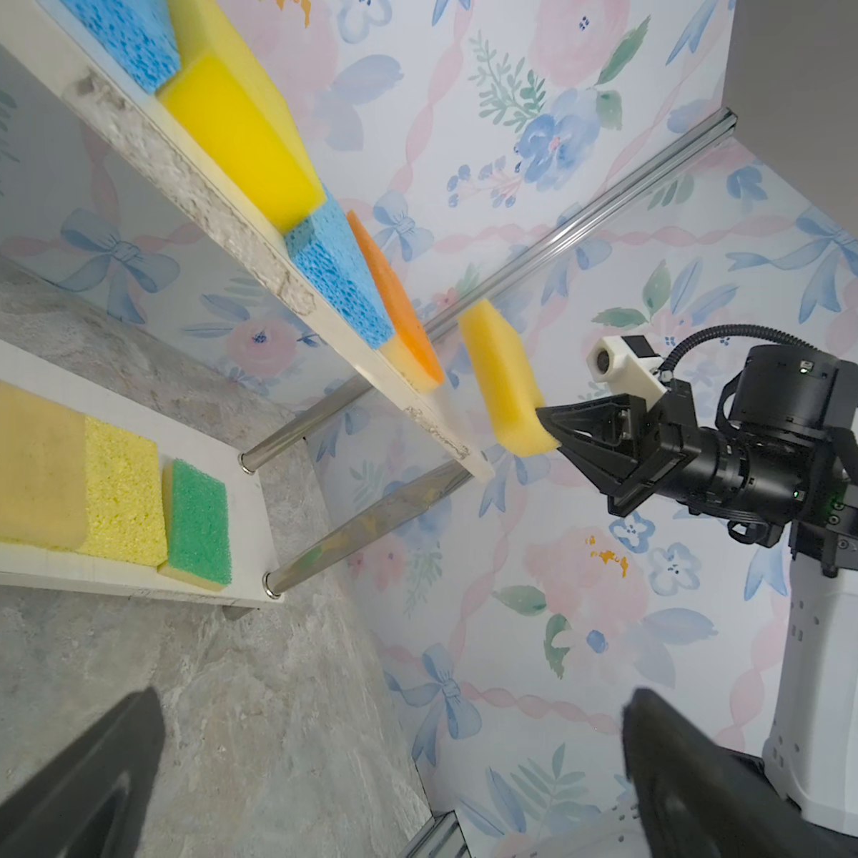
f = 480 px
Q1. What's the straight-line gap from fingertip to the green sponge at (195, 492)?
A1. 44.6cm.

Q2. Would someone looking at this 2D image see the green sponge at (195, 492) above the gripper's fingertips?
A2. Yes.

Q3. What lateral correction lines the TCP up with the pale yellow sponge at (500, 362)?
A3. Right: 8.6cm.

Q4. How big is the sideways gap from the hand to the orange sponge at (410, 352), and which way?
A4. Right: 1.5cm.

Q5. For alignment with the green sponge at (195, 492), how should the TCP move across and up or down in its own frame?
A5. Left: 19.6cm, down: 17.8cm.

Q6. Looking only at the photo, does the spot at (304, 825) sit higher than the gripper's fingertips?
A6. No.

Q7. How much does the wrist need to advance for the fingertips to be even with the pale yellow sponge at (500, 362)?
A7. 28.6cm.

